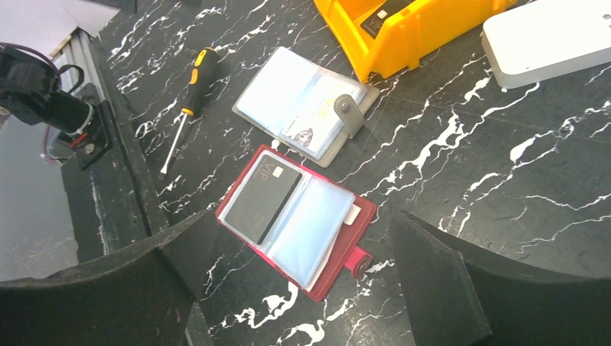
<question>Check whether the distance from the camera to pixel (63, 34) exceeds 30 centimeters. Answer yes or no.</question>
<answer>yes</answer>
<question>Does the gap between the lens and pixel (357, 154) exceed 74 centimeters? Answer yes or no.</question>
<answer>no</answer>
<question>Range to pixel (69, 111)? Give it in centimeters. Leave out the unit.</question>
<answer>51.0</answer>
<question>Say how far pixel (63, 34) is from pixel (592, 70). Give it in centimeters. Leave out the unit.</question>
<answer>94.9</answer>
<question>Range to pixel (400, 140)? Give it in centimeters. Leave out the unit.</question>
<answer>31.0</answer>
<question>Please tell me the depth of pixel (532, 52) as seen from the camera. Give it in centimeters. Leave out the unit.</question>
<answer>26.5</answer>
